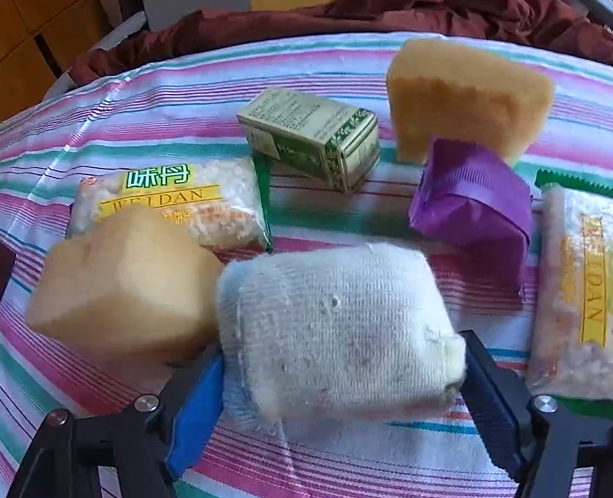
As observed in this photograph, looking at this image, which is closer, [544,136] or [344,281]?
[344,281]

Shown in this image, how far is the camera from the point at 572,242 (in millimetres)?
103

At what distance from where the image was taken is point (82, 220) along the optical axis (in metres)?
0.130

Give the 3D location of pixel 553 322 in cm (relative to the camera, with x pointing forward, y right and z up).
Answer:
(9.3, 8.5, -2.7)

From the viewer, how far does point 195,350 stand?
11.3 centimetres

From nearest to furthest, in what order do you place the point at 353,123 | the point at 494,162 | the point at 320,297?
the point at 320,297 < the point at 494,162 < the point at 353,123

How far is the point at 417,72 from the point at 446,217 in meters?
0.061

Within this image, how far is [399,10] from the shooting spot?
285 mm

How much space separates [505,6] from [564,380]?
458 mm

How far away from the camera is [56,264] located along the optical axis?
9.2 centimetres

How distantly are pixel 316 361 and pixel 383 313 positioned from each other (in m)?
0.022

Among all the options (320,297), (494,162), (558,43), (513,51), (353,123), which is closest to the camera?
(320,297)

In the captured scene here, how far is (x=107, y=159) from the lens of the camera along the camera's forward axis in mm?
233

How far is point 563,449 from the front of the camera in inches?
1.83

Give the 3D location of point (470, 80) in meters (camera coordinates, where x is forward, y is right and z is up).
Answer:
(0.111, 0.063, 0.067)

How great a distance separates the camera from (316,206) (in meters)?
0.164

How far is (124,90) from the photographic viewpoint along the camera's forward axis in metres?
0.310

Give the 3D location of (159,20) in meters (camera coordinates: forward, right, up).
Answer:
(0.785, -0.470, 0.679)

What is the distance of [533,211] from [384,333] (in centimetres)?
10.6

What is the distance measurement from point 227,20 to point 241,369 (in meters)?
0.359

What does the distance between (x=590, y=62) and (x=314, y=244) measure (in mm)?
298

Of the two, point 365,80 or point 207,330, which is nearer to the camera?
point 207,330
